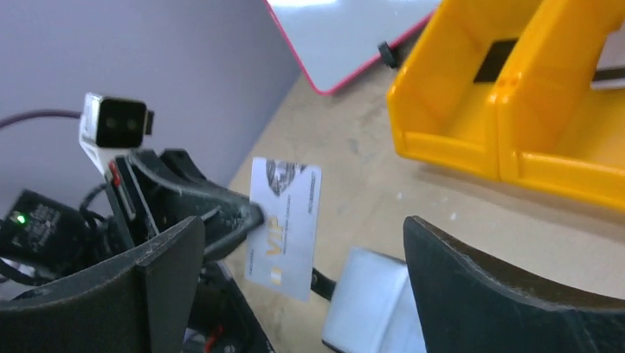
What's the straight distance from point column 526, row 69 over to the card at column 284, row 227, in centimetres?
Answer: 19.8 centimetres.
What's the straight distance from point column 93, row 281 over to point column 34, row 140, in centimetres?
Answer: 66.8 centimetres.
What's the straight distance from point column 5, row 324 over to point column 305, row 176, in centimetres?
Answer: 18.0 centimetres.
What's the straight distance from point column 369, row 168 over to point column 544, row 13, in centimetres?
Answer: 23.5 centimetres.
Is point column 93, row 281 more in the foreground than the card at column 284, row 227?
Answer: Yes.
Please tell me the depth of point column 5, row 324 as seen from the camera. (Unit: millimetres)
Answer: 50 millimetres.
